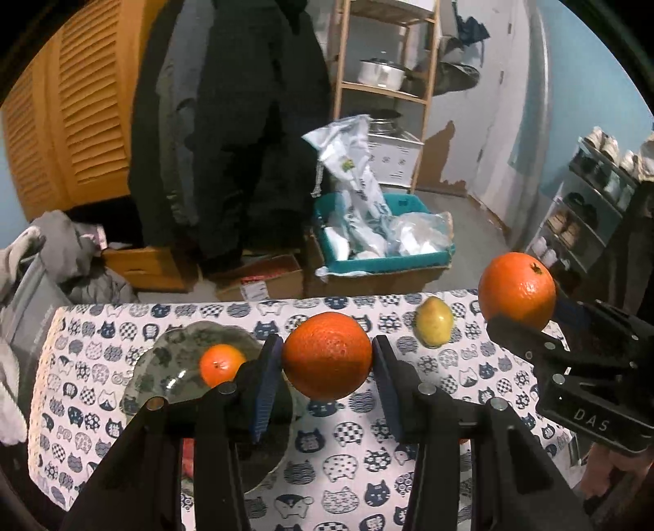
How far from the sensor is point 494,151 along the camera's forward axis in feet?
4.545

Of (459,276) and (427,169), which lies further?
(427,169)

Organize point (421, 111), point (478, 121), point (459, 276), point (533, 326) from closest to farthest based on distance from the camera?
1. point (533, 326)
2. point (421, 111)
3. point (459, 276)
4. point (478, 121)

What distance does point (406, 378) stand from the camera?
0.081 metres

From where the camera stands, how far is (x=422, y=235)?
2.032 ft

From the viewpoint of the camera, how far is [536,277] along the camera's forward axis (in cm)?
11.5

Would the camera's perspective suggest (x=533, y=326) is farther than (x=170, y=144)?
No

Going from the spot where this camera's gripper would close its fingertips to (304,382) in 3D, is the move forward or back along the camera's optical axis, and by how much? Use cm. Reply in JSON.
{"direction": "back", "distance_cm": 2.7}

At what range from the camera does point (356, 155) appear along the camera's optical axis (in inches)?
22.68

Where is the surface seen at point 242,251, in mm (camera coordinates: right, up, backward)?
(-294, 84, -853)

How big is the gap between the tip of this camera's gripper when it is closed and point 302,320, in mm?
257

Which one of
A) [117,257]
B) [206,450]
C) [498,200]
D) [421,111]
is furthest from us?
[498,200]

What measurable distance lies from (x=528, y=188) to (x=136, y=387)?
1891mm

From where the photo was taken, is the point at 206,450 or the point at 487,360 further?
the point at 487,360

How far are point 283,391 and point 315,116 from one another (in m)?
0.572

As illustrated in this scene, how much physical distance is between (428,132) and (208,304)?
166.8 centimetres

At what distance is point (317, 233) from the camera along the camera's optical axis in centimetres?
62.4

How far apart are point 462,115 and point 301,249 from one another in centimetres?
151.6

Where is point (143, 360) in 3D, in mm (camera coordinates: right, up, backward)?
(-283, -132, -299)

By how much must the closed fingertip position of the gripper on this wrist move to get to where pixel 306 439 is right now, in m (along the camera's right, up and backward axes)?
(-0.024, -0.171, -0.136)

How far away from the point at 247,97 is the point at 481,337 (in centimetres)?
65.7

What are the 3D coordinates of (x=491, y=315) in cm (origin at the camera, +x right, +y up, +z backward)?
(10.5, -2.6, -13.3)

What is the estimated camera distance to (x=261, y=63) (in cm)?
36.0

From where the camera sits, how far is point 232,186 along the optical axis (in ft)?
1.598

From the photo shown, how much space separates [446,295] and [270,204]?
1.519ft

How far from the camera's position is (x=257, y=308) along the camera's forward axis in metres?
0.396

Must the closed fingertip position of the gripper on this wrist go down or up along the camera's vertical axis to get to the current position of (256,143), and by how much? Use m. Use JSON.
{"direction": "up", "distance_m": 0.307}
